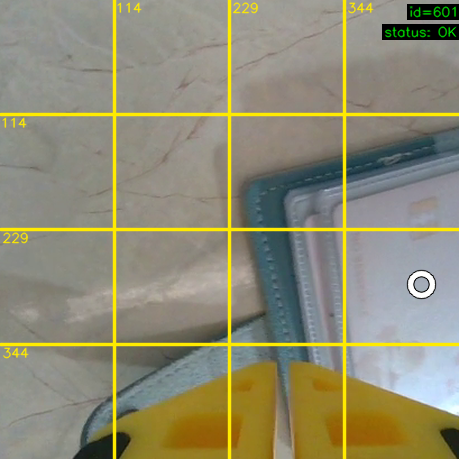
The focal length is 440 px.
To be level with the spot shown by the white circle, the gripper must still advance 4 centimetres.
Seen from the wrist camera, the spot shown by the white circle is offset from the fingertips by 4 centimetres to the right.
